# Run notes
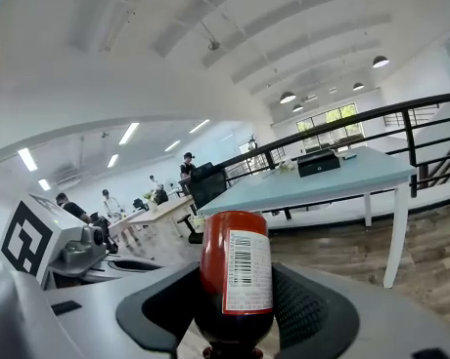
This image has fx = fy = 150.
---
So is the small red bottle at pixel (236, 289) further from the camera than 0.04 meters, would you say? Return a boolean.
True
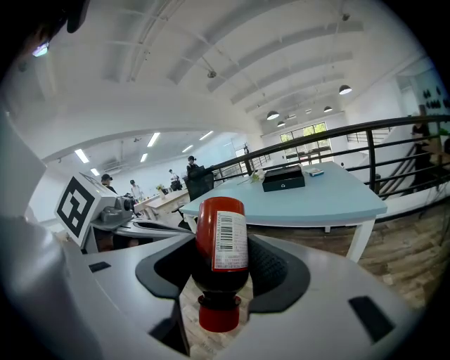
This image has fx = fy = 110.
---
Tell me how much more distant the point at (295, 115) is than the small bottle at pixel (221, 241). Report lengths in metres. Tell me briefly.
The point at (295, 115) is farther by 4.63 meters.
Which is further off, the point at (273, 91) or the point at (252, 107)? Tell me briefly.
My answer is the point at (252, 107).
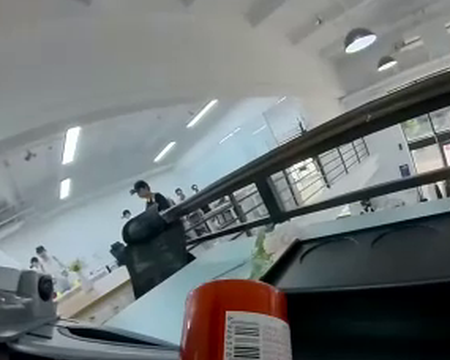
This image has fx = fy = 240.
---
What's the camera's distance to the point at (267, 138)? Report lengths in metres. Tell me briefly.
5.04 meters or so.
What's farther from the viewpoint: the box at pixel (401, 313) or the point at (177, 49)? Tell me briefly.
My answer is the point at (177, 49).
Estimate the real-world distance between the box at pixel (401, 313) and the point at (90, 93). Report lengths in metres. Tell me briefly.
The distance is about 3.02 meters.
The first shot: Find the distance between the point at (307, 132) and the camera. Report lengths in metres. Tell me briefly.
1.26 meters, roughly.
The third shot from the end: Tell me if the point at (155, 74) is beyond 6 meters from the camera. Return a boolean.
False
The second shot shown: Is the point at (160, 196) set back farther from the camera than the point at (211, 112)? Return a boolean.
False
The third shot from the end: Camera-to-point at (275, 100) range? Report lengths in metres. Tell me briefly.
About 5.85 meters from the camera.
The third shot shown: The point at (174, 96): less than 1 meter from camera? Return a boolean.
False
